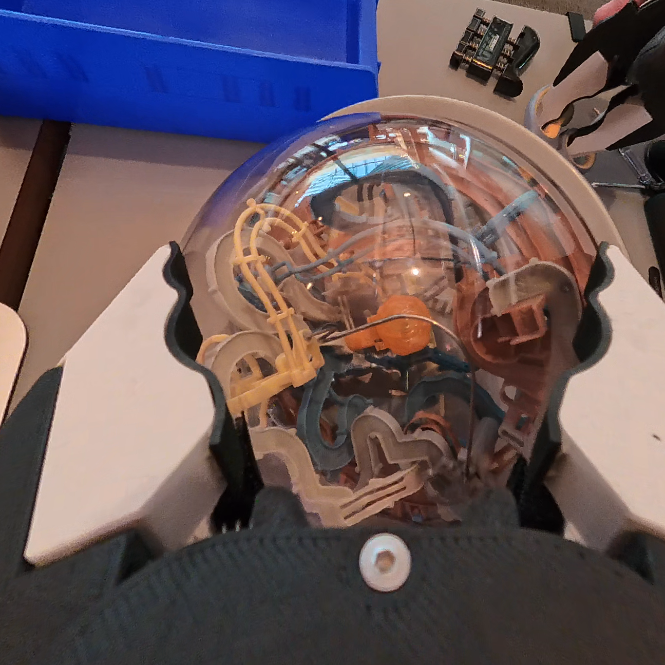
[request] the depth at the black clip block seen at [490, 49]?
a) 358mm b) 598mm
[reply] a)
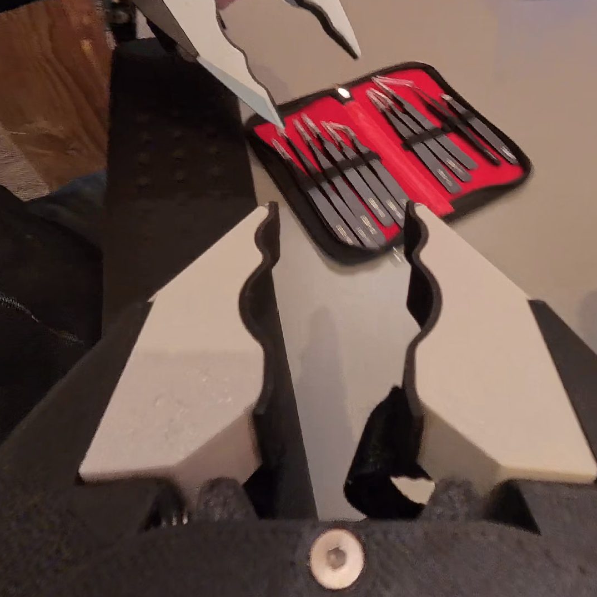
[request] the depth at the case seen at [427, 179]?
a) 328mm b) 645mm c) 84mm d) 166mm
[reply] a)
